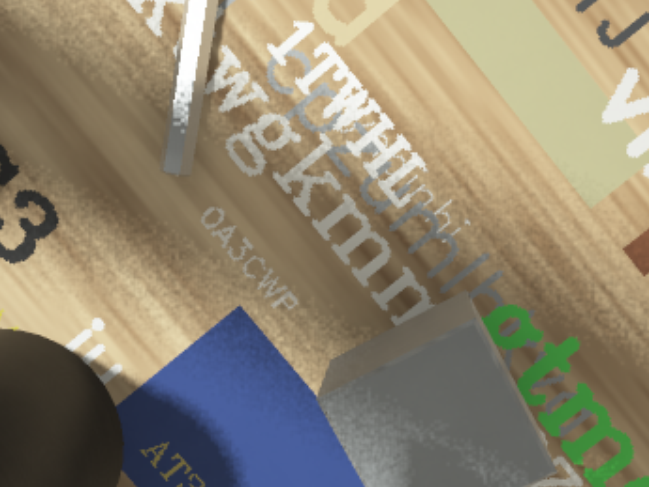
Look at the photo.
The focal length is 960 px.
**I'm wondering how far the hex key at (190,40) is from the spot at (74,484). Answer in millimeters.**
128 millimeters

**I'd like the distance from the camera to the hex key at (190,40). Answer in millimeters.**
280 millimeters

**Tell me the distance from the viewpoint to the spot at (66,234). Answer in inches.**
11.7 inches

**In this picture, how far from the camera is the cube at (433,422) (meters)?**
0.246 meters

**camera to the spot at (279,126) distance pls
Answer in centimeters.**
28.8 centimeters

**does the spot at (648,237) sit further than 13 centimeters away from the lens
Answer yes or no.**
yes

